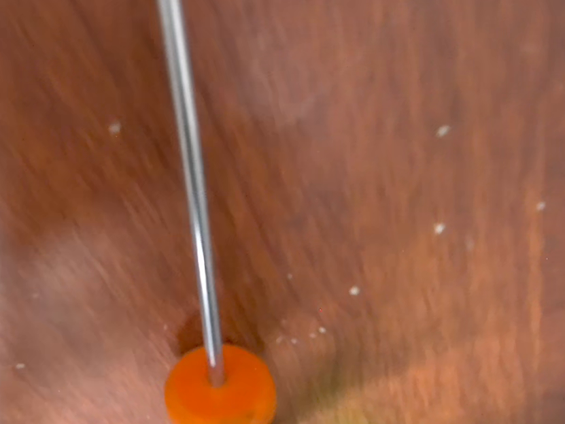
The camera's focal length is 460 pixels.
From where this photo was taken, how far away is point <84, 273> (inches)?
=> Depth: 2.9 inches.
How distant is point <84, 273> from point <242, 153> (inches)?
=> Looks like 1.3 inches.
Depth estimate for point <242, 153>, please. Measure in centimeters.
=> Roughly 7.1 centimeters from the viewpoint.
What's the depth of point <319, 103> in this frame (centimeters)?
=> Approximately 7.1 centimeters.
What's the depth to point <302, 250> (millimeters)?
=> It's about 84 millimeters away.
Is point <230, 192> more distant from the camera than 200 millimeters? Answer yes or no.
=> No
